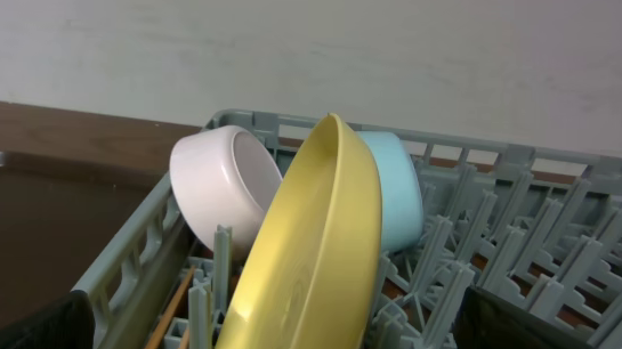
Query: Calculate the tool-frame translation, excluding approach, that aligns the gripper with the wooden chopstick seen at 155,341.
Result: 79 millimeters to the left; 134 millimeters down.
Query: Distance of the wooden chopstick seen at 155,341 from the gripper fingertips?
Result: 195 millimeters.
